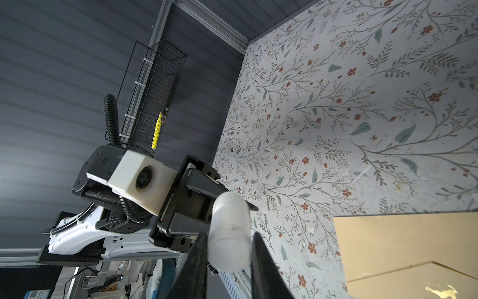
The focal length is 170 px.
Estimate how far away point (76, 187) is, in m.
0.218
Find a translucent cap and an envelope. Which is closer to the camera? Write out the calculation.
Translucent cap: at (230, 233), depth ≈ 8.2 cm
Envelope: at (403, 240), depth ≈ 23.3 cm
Depths: 8.2 < 23.3
Answer: translucent cap
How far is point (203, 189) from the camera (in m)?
0.181
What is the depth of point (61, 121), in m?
0.569
